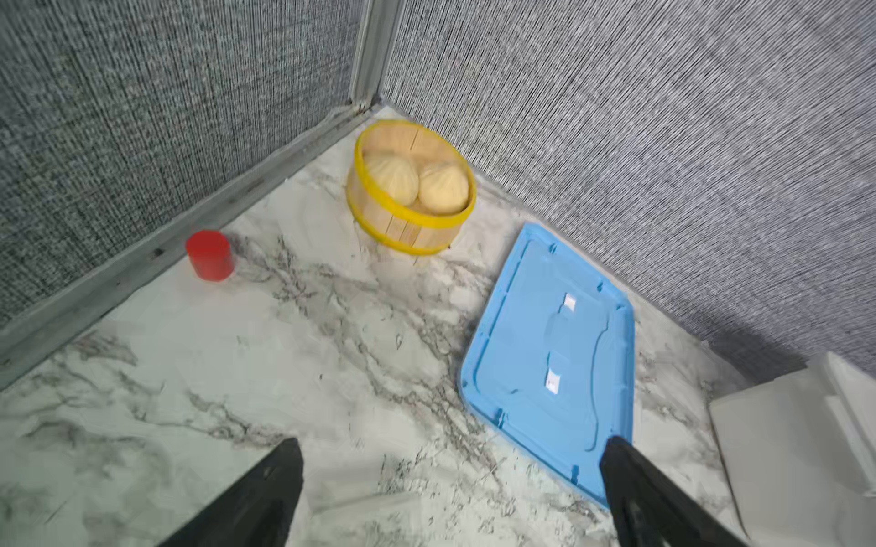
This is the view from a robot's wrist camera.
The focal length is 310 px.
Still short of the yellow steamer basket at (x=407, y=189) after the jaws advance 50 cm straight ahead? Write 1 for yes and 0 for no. 0
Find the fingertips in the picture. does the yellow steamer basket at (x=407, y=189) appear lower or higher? higher
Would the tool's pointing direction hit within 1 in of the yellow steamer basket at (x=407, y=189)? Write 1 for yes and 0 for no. 0
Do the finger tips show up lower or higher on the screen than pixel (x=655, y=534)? higher
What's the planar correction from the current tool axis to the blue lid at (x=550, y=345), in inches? right 5.5 in, then down 6.9 in
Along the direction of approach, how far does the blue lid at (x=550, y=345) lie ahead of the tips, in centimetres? 27.6 cm
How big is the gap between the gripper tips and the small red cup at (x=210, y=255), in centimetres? 27.0 cm
